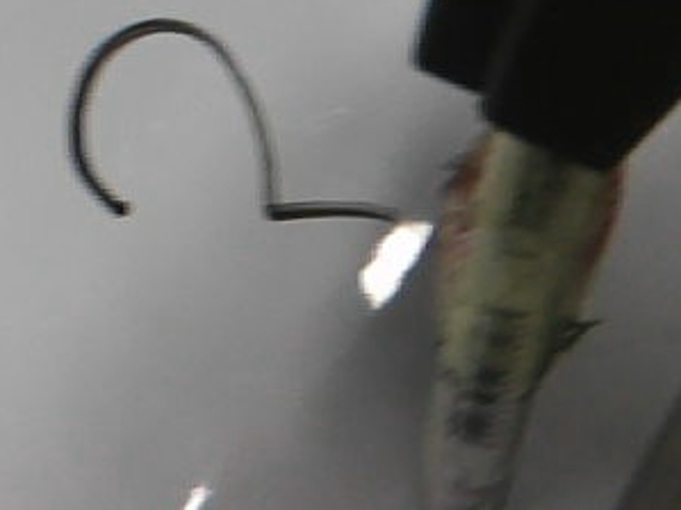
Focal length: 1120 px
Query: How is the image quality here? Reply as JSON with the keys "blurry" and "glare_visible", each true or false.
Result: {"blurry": true, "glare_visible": true}
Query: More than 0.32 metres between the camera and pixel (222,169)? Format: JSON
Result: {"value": false}
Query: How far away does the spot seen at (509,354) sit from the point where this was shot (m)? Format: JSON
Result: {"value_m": 0.166}
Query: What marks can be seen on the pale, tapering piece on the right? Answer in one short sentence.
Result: It has dark, blurry smudges along its length.
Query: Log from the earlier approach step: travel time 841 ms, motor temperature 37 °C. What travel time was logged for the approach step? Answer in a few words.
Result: 841 ms
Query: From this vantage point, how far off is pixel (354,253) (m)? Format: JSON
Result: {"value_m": 0.230}
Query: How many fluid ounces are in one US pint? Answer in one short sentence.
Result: One US pint is 16 US fluid ounces.
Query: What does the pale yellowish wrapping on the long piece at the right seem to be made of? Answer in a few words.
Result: Probably some kind of tape
